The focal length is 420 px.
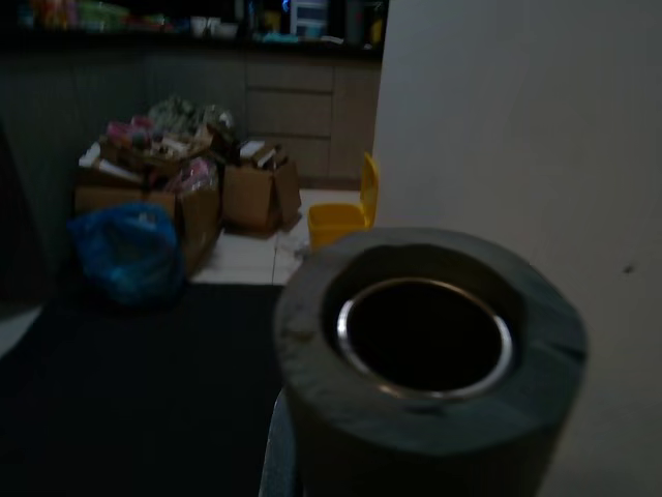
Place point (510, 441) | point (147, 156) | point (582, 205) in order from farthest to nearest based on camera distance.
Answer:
point (147, 156)
point (582, 205)
point (510, 441)

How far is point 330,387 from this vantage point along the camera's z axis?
0.068 meters

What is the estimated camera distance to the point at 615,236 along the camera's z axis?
0.350m

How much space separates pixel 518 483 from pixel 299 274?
0.165 feet

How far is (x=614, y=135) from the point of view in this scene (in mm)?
354

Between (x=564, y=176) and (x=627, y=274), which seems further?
(x=564, y=176)

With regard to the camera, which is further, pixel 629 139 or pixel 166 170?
pixel 166 170

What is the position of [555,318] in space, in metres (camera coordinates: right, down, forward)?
(0.042, 0.014, 0.078)

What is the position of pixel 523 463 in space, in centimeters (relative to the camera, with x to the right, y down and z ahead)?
(2.9, 3.3, 6.3)

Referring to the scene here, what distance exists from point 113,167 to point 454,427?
146.7cm

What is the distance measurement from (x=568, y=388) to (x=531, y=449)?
12mm

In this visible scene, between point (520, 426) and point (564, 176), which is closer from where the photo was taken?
point (520, 426)

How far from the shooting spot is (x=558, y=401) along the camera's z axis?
66 millimetres

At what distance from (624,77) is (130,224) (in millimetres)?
1189

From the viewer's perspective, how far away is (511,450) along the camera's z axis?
0.204ft

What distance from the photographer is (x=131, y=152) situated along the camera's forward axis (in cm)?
133.0

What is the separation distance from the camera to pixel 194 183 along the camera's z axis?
1.374 metres

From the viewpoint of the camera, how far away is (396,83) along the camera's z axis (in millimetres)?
1058

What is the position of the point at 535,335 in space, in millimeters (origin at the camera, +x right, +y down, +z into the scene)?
(37, 17, 76)

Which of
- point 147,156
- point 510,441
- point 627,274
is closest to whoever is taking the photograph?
point 510,441

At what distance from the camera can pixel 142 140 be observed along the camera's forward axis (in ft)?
4.452

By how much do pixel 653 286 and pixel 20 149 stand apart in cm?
133.4

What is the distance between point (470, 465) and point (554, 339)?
2.9 cm
